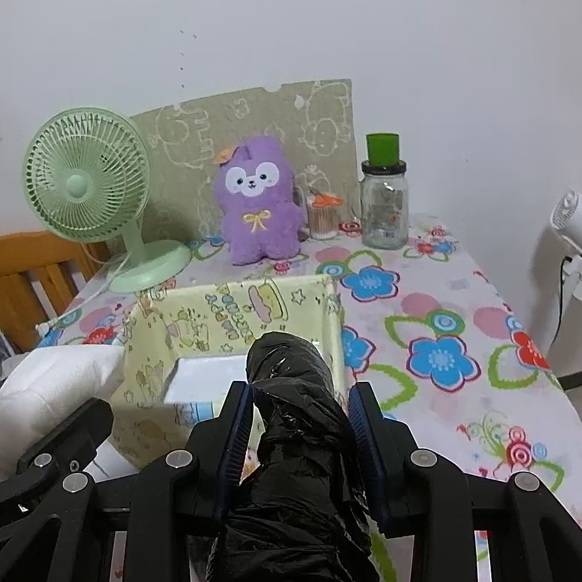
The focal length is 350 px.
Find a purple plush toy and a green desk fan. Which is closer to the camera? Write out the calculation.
Purple plush toy: at (262, 221), depth: about 54.7 cm
Green desk fan: at (86, 170), depth: about 39.8 cm
Depths: 39.8 < 54.7
Answer: green desk fan
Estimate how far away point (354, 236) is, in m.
0.622
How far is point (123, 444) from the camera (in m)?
0.243
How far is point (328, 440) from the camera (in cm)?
9.8
